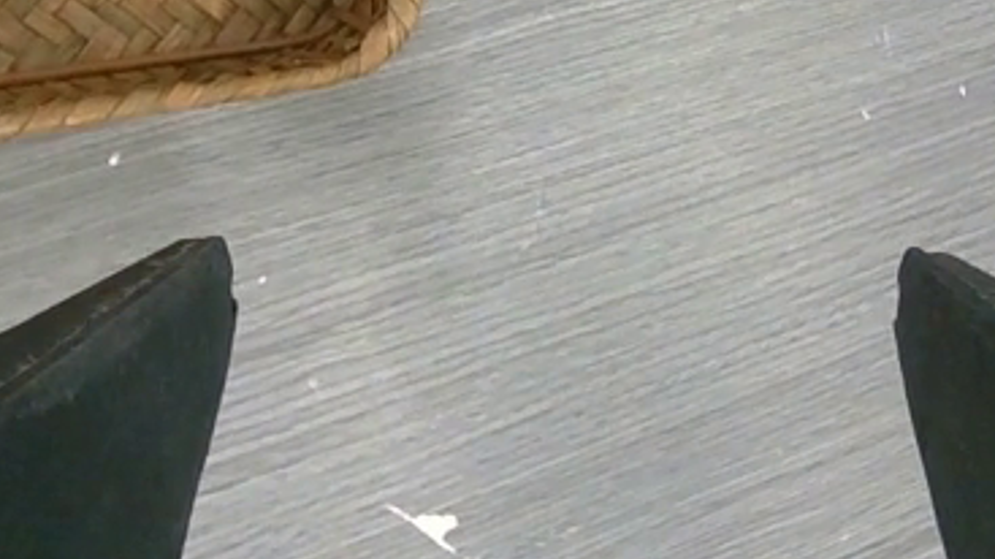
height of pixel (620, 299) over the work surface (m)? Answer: about 0.000 m
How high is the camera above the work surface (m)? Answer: about 0.292 m
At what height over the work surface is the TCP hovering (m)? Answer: about 0.154 m
